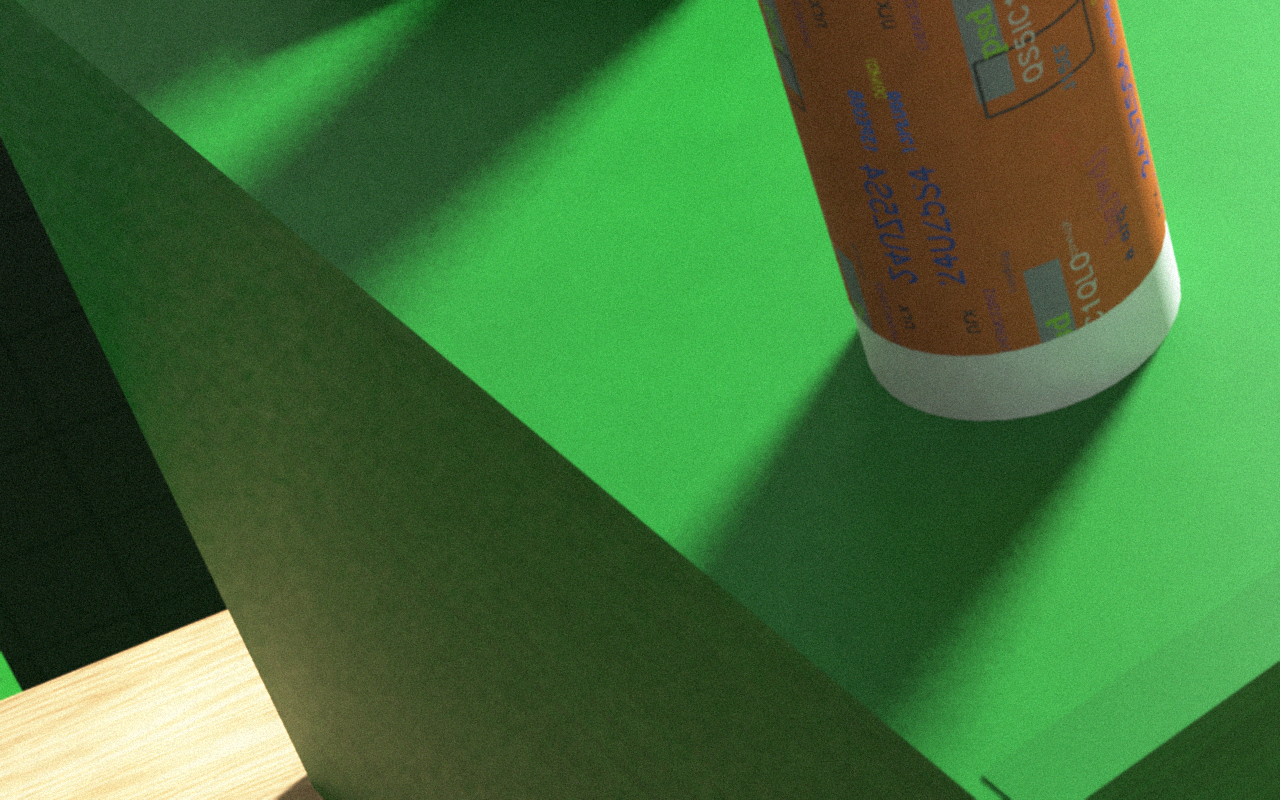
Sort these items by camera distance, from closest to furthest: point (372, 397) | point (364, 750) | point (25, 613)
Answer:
point (372, 397) → point (364, 750) → point (25, 613)

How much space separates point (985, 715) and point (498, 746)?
0.287 meters

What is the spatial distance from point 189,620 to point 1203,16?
39.83 inches

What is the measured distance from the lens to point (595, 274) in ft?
2.170

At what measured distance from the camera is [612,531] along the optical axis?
2.033ft

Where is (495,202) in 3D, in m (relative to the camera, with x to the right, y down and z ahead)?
(-0.030, -0.040, 0.691)

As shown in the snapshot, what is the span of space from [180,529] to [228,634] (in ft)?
1.396

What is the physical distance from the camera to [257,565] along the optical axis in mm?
956

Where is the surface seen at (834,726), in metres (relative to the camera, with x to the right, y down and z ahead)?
(0.033, 0.055, 0.568)

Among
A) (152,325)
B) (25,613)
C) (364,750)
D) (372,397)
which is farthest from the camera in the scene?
(25,613)

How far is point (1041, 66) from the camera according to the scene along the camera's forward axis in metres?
0.552

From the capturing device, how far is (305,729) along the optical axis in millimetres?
1041

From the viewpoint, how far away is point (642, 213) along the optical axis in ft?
2.208

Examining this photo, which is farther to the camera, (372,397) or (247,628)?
(247,628)

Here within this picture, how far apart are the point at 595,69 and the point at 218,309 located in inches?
5.44

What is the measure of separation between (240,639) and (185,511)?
157 mm

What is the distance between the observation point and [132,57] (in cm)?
77.9

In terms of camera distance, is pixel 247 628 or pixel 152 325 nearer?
pixel 152 325

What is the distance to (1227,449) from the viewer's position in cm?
57.1

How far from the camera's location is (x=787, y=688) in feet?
1.900

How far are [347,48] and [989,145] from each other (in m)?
0.236

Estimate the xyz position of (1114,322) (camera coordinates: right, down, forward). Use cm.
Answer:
(8.2, -1.3, 58.6)
